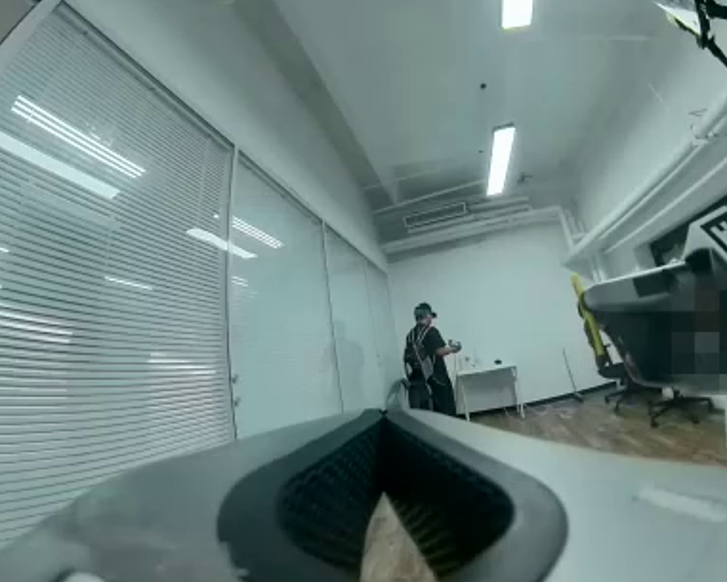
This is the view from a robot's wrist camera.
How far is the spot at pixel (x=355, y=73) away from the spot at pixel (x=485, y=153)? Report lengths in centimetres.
199.8 cm.
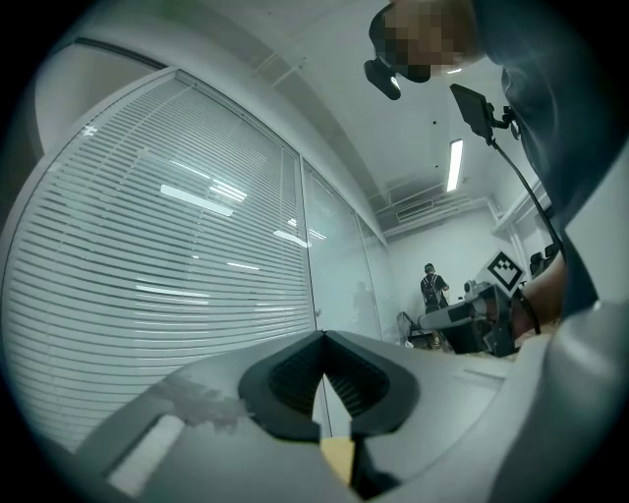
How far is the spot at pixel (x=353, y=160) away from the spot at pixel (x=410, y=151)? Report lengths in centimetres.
106.4 cm.
